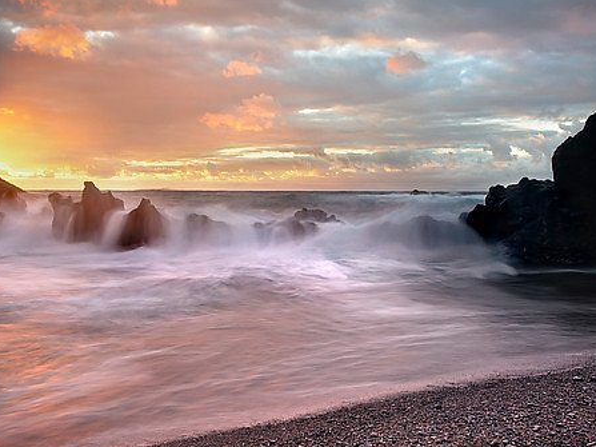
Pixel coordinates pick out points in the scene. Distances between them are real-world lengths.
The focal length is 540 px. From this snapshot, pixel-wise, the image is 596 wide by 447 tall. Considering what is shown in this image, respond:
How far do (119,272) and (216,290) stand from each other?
5652 millimetres

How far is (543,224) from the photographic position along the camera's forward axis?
76.7 feet

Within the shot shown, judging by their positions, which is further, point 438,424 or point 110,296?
point 110,296

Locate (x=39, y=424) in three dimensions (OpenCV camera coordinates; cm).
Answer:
(-309, 240, 674)

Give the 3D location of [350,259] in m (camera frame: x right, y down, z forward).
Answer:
(2.43, 1.65, 25.20)

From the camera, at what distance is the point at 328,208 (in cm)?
7116

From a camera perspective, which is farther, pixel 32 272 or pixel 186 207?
pixel 186 207

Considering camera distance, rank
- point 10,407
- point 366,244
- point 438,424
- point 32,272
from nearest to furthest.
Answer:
point 438,424, point 10,407, point 32,272, point 366,244

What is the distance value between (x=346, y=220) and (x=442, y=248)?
872 centimetres

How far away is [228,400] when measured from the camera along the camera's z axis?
24.0 feet

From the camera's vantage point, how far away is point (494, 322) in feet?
41.1

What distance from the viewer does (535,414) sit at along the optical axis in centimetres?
571

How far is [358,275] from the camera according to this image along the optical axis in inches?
828

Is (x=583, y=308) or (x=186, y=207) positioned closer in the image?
(x=583, y=308)

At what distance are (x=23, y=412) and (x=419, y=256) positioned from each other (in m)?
21.0

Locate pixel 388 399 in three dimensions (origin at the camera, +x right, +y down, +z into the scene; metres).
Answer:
(1.10, 2.11, 6.62)

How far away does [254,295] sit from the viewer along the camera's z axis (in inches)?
654

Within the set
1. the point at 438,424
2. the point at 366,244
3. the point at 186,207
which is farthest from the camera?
the point at 186,207

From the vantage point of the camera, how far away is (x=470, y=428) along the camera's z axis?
5.39 meters

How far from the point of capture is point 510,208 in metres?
25.4

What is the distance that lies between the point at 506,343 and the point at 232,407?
5798 millimetres

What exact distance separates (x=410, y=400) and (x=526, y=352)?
13.2 feet

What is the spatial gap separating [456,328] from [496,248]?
14182 millimetres
